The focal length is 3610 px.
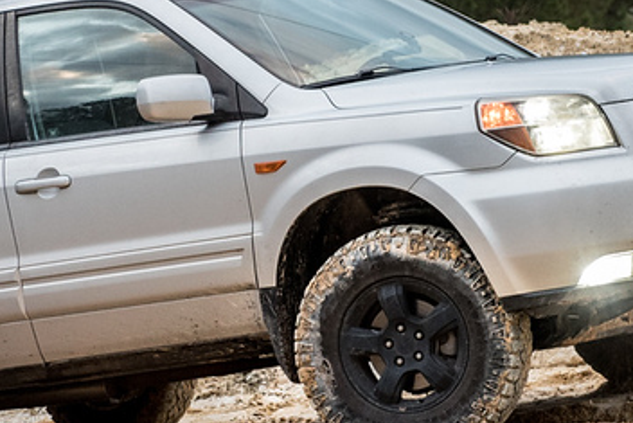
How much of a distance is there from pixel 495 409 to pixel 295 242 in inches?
56.2

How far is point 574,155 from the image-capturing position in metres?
13.5

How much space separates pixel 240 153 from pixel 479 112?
131cm

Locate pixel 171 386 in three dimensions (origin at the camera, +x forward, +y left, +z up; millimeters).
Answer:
(19724, 791, -953)

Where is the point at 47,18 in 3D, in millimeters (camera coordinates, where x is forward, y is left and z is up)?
(15795, 1176, 842)

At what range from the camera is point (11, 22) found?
52.3 feet

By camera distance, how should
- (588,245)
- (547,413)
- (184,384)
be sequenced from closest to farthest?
(588,245) → (547,413) → (184,384)

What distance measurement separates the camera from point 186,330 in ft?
49.5

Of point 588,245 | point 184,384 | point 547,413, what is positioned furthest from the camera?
point 184,384

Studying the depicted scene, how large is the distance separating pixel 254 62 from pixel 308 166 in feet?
2.53

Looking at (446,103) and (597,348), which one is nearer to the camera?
(446,103)

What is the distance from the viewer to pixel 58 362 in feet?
51.6

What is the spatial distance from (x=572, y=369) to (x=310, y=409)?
1543 millimetres

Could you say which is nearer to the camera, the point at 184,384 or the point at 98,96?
the point at 98,96

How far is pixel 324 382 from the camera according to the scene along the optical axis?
14.3 metres

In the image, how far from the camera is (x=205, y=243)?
580 inches

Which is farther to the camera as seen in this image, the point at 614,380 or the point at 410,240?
the point at 614,380

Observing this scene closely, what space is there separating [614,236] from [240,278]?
1.95 meters

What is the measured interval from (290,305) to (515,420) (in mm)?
1361

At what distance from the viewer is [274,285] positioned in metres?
14.5

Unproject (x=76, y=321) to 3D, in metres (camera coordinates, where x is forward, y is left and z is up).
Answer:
(15.40, 1.02, -0.47)

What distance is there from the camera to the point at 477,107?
13.6 metres

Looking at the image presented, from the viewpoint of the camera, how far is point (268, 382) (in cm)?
2413
